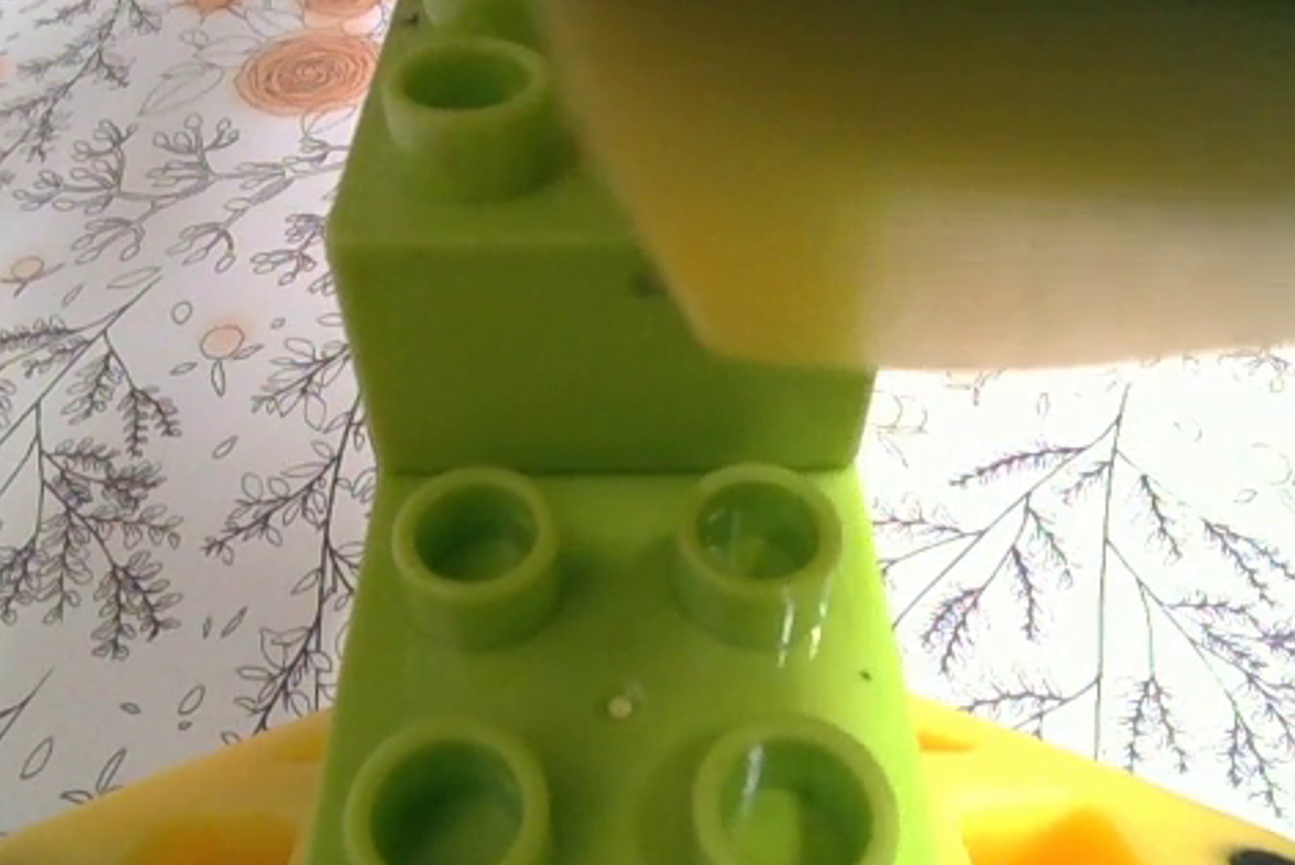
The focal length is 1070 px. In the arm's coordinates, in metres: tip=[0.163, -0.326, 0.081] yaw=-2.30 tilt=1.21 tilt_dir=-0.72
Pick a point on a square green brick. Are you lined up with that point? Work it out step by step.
Square green brick: pixel (536, 281)
Going straight down, the gripper lands at: (619, 741)
Error right in the picture: about -0.003 m
Error up in the picture: about 0.004 m
Picture right, in the arm's axes = (cos(yaw), sin(yaw)) = (cos(-2.30), sin(-2.30)) = (-0.666, -0.746)
Picture up, in the arm's axes = (-sin(yaw), cos(yaw)) = (0.746, -0.666)
Move = error right * picture right + error up * picture up = -0.003 * (-0.666, -0.746) + 0.004 * (0.746, -0.666) = (0.005, 0.000) m
New position = tip + move = (0.163, -0.326) + (0.005, 0.000) = (0.168, -0.326) m
Length of the move = sqrt(0.005^2 + 0.000^2) = 0.005 m
Lined up (within 0.02 m)? 0.005 < 0.02, so yes
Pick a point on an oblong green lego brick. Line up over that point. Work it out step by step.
Oblong green lego brick: pixel (604, 748)
Going straight down, the gripper lands at: (619, 741)
Error right in the picture: about 0.001 m
Error up in the picture: about -0.016 m
Picture right, in the arm's axes = (cos(yaw), sin(yaw)) = (cos(-2.30), sin(-2.30)) = (-0.666, -0.746)
Picture up, in the arm's axes = (-sin(yaw), cos(yaw)) = (0.746, -0.666)
Move = error right * picture right + error up * picture up = 0.001 * (-0.666, -0.746) + (-0.016) * (0.746, -0.666) = (-0.013, 0.010) m
New position = tip + move = (0.163, -0.326) + (-0.013, 0.010) = (0.150, -0.316) m
Length of the move = sqrt((-0.013)^2 + 0.010^2) = 0.016 m
Lined up before moving (within 0.02 m)? 0.016 < 0.02, so yes
